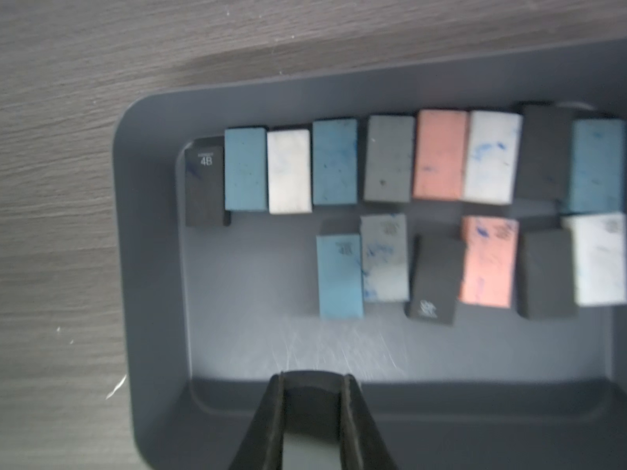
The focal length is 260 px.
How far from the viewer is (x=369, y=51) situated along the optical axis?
0.156m

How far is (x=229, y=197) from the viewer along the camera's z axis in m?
0.155

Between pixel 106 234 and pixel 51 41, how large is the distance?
126mm

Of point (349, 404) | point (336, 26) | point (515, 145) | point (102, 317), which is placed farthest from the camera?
point (102, 317)

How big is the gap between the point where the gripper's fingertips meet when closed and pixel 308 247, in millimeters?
80

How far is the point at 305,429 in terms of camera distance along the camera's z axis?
0.262ft

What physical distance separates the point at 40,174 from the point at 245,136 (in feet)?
0.495

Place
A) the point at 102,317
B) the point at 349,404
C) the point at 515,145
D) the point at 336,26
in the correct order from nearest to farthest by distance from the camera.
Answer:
the point at 349,404
the point at 515,145
the point at 336,26
the point at 102,317

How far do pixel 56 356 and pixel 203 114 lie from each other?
0.621 ft

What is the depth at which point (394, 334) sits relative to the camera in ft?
0.519

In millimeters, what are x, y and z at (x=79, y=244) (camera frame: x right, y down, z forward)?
(-159, 6, 181)

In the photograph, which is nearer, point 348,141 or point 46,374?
point 348,141

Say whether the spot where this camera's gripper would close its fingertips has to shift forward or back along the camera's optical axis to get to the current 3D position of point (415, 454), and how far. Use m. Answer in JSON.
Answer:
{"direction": "forward", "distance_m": 0.045}

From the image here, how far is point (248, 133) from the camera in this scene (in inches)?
6.02

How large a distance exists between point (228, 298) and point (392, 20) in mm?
185

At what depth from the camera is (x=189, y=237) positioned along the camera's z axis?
17.1cm

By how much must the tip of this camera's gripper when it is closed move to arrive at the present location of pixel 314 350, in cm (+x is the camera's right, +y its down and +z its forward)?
(-0.1, 1.6, 6.9)

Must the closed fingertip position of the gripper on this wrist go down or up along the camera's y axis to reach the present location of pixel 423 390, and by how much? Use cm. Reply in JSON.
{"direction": "down", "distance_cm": 3.6}

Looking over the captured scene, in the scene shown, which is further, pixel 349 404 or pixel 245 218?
pixel 245 218

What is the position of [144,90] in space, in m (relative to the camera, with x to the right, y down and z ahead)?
(-0.109, -0.087, 0.172)

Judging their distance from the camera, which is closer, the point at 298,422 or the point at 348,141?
the point at 298,422

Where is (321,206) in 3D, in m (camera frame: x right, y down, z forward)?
(0.005, -0.016, 0.160)

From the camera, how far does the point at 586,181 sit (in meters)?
0.135

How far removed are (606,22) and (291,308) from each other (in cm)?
23.1

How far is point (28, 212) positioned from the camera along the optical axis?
185 millimetres

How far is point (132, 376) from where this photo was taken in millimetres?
134

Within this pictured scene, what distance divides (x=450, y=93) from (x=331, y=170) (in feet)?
0.228
